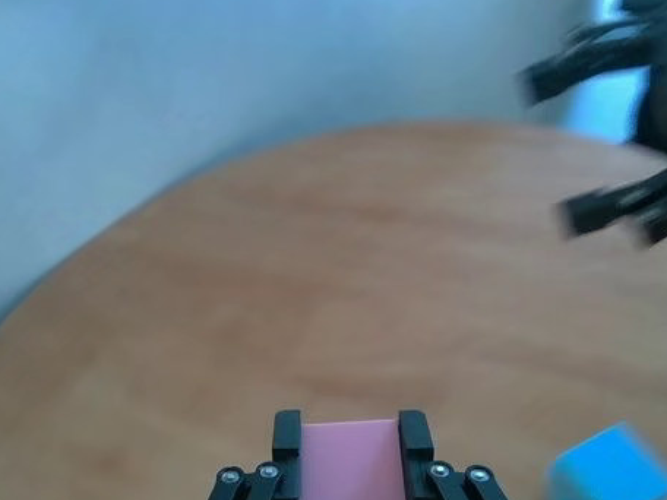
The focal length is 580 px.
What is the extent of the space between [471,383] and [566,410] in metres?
0.051

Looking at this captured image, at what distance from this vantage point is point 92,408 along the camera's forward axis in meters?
0.367

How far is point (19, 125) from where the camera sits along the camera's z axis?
1.426 feet

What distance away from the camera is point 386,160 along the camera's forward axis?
1.669 ft

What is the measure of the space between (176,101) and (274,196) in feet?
0.435

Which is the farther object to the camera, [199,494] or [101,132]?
[101,132]

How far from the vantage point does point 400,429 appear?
6.42 inches

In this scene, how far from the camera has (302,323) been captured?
388 mm

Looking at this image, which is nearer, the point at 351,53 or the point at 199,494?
the point at 199,494

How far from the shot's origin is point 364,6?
26.57 inches

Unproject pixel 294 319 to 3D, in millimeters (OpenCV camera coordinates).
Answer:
(-27, 48, 391)

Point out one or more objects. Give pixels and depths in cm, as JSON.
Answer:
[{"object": "pink block", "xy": [353, 475], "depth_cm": 15.6}]

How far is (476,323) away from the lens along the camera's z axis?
1.177 feet

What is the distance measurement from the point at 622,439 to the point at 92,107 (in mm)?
443

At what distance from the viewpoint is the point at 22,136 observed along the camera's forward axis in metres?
0.438

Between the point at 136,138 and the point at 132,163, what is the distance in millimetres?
23

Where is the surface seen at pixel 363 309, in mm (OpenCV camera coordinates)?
(20, 40, 386)

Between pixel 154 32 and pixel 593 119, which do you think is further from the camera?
pixel 593 119
